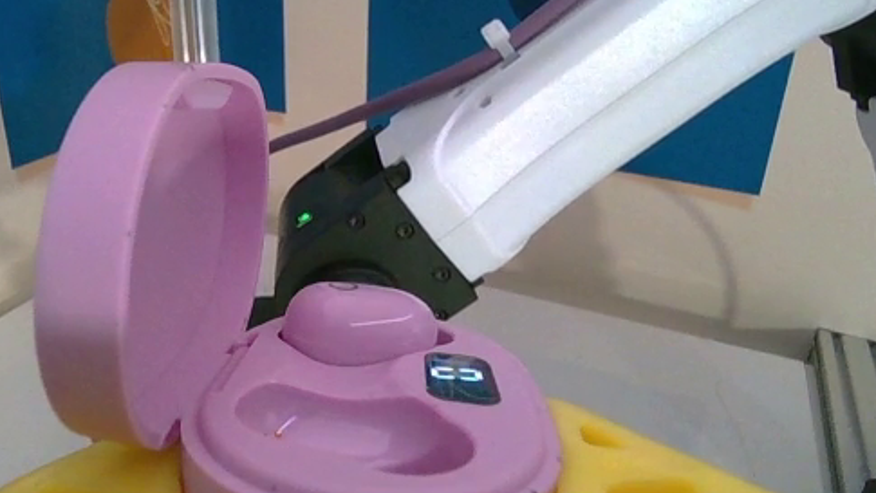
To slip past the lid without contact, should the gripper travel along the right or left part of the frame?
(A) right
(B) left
(A)
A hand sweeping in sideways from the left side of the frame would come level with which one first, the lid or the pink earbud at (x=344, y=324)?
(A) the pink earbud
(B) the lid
(B)
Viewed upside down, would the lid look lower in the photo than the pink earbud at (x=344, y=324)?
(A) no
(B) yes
(B)
